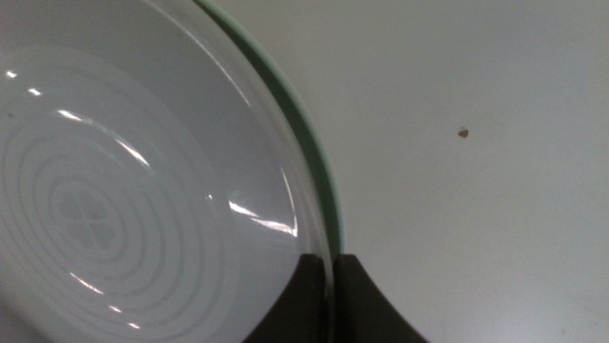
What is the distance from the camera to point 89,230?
5.71 inches

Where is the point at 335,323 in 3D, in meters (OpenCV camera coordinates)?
(0.009, 0.037, 0.105)

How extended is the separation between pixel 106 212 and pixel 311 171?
0.226 feet

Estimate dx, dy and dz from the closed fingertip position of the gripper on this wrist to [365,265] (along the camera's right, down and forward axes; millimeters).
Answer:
(15, -2, 23)

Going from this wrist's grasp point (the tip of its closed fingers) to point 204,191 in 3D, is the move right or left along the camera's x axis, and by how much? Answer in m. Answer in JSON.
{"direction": "left", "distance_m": 0.037}

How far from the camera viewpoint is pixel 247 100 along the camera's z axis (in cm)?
12.3

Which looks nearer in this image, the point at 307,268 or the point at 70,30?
the point at 307,268

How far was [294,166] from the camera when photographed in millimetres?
131

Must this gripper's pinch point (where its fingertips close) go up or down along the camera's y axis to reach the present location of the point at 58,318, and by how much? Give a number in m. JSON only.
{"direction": "down", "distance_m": 0.022}

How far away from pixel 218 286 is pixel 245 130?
2.15 inches

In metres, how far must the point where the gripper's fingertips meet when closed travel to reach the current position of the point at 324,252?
0.018

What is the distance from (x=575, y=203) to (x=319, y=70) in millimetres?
85

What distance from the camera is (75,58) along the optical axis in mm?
128

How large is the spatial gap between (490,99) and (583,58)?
25mm

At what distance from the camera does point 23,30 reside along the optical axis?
0.421 ft

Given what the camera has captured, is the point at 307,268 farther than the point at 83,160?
No

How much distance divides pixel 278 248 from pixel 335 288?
36mm

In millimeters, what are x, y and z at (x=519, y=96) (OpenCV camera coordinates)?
(62, -22, 121)

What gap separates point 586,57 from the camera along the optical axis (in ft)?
0.380

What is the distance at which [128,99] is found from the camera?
129mm

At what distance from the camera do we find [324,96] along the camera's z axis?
0.419 ft

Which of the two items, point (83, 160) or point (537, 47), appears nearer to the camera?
point (537, 47)

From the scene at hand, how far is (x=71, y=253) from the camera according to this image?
15.0 cm

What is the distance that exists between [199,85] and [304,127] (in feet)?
0.108

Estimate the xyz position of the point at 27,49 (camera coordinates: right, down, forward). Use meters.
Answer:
(-0.082, -0.038, 0.130)
